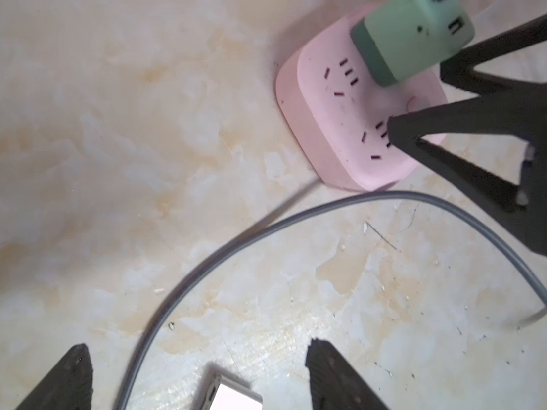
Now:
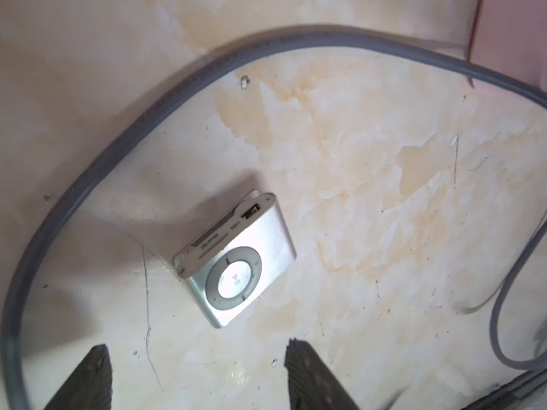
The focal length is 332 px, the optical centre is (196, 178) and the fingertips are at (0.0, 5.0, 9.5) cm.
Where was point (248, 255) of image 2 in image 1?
out of view
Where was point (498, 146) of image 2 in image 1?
[421, 193]
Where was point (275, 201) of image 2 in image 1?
[221, 381]
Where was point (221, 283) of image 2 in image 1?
out of view
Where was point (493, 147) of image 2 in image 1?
[414, 198]
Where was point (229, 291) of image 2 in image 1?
out of view
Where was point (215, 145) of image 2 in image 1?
[174, 367]
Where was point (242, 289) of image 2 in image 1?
out of view
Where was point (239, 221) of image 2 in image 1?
[207, 404]
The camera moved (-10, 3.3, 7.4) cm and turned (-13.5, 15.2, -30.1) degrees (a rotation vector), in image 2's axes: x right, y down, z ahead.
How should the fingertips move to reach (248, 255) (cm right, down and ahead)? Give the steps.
Match in image 1: out of view, so can't triangulate
Estimated depth ≈ 11.0 cm
Right of the camera ≈ 1.7 cm
Down from the camera ≈ 2.4 cm
From the fingertips = (right, down, depth) - fingertips = (1.7, 2.4, 11.0) - (0.0, 5.0, 9.5) = (1.7, -2.6, 1.5) cm
Between the fingers? no
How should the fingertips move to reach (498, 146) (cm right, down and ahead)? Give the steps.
Match in image 1: (421, 193)
Lens distortion: small
Corrected for the turn = (421, 193) rotated by (13.5, -15.2, 30.1) degrees = (297, 196)
Shift in x = 297 - 498 = -201 px
Pixels from centre = 297 - 196 = 101 px
Depth = (focal length · move right - pixels from centre · move ahead) / shift = (332 · (-10) - 101 · 7.4) / (-201) = (-3320 - 747.4) / (-201) = -4067.4 / (-201) = 20.2 cm
Right of the camera = (x - centre x) · depth / focal length = (498 - 196) · 20.2 / 332 = 18.4 cm
Down from the camera = (y - centre y) · depth / focal length = (146 - 178) · 20.2 / 332 = -1.9 cm
From the fingertips = (right, down, depth) - fingertips = (18.4, -1.9, 20.2) - (0.0, 5.0, 9.5) = (18.4, -6.9, 10.7) cm
Between the fingers? no
